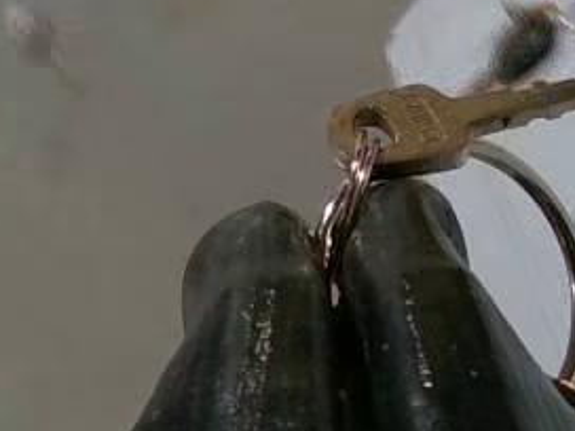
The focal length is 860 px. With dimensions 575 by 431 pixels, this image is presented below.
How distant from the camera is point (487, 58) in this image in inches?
17.64

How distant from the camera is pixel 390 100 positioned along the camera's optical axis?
104 mm

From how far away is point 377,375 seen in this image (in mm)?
69

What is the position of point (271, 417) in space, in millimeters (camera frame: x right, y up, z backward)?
(-1, -15, -62)

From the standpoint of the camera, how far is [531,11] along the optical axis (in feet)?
1.421

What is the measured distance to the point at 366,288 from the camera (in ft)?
0.258

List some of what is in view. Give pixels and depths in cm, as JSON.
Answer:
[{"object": "key", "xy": [478, 110], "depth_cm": 10.5}]

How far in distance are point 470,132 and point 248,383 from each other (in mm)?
51

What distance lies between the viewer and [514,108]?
0.363 ft

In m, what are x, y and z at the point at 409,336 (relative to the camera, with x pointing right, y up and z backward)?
(0.010, -0.010, -0.069)

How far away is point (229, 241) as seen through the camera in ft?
0.285

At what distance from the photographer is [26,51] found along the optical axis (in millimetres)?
967
